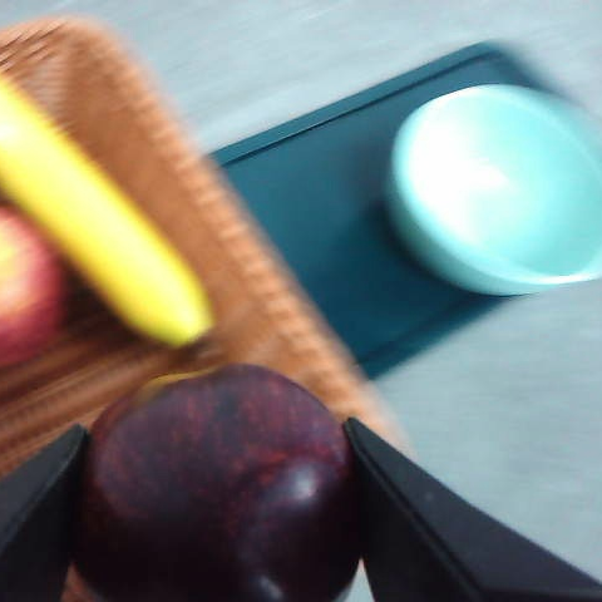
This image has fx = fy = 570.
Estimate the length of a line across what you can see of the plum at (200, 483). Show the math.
Actual span ≈ 4.8 cm
Endpoints: (84, 483), (355, 483)
Span in the image = 355 − 84 = 271 px
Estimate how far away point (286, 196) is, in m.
0.35
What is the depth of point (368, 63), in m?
0.40
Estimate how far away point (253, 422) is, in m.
0.10
